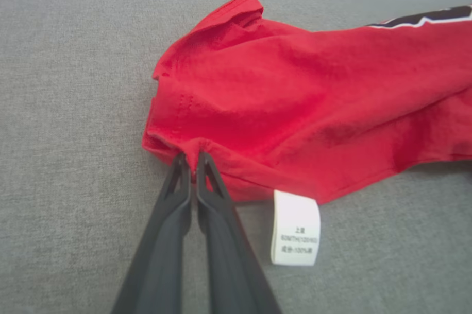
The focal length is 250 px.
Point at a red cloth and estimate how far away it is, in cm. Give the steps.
Pixel: (318, 110)
Edge pixels: (334, 199), (336, 31)
Apparent size = √((336 - 334)² + (199 - 31)²) = 168 px
True size ≈ 10.8 cm
Distance = focal length · true size / apparent size = 250 · 10.8 / 168 = 16.1 cm
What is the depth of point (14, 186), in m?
0.129
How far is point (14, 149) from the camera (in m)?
0.140
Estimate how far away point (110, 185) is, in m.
0.136
